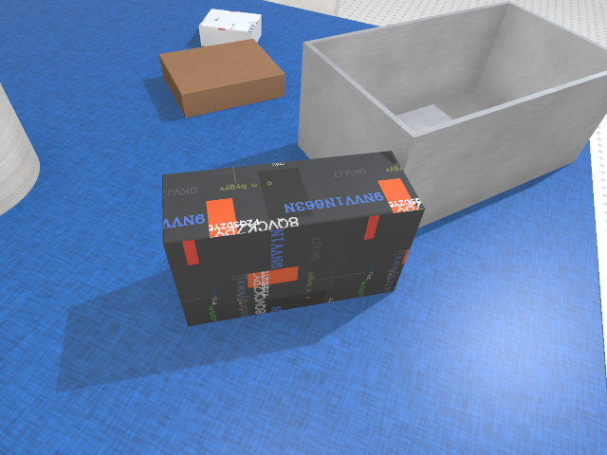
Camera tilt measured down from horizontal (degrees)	48
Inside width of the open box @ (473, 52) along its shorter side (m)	0.140
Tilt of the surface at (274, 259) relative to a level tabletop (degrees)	90
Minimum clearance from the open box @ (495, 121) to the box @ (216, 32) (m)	0.204
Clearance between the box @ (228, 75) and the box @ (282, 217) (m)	0.198
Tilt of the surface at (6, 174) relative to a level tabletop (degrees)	89
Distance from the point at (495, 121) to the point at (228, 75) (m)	0.290
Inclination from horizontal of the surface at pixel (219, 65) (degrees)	0
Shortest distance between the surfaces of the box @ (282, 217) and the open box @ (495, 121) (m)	0.005
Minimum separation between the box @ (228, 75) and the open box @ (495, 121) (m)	0.088
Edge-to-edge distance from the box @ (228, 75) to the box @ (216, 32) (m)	0.024
